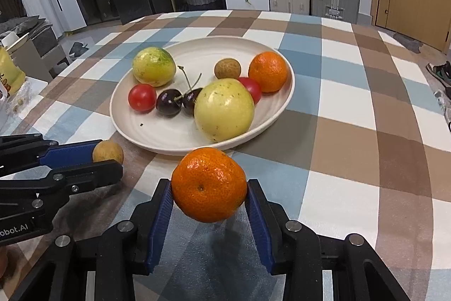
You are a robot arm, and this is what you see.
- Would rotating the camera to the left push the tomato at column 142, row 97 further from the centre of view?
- no
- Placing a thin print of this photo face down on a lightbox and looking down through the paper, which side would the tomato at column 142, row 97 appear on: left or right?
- right
